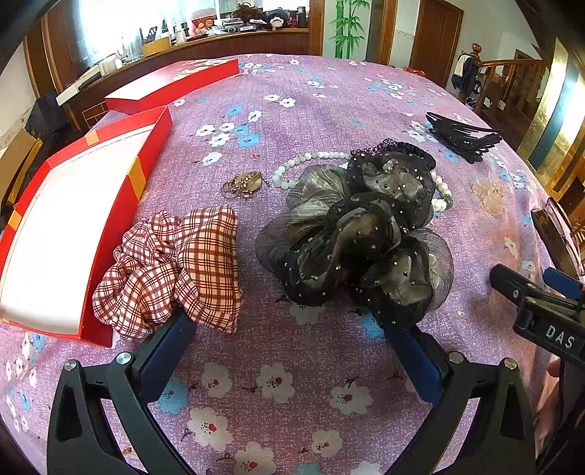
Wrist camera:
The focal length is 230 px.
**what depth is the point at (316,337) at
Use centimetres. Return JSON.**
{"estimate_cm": 10.6}

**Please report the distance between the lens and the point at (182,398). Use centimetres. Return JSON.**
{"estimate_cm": 8.6}

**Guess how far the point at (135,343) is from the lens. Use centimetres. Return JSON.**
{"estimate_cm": 9.8}

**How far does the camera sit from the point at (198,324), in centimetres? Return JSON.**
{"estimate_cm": 10.9}

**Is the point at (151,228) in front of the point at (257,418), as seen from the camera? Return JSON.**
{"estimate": false}

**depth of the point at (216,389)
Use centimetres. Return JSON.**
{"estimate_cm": 9.0}

